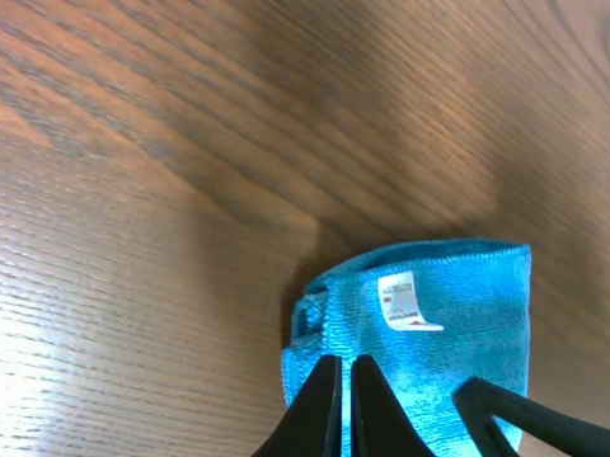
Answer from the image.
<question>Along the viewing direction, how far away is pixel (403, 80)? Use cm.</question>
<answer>23.7 cm, roughly.</answer>
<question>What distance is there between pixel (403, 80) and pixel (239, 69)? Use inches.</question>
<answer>Roughly 3.8 in in a straight line.</answer>
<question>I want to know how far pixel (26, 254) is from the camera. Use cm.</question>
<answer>That's 17.1 cm.</answer>
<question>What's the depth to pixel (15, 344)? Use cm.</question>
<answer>The camera is 17.2 cm from pixel (15, 344).</answer>
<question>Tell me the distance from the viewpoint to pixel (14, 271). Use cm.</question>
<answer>It's 17.0 cm away.</answer>
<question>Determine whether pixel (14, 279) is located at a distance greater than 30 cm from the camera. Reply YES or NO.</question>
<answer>NO</answer>
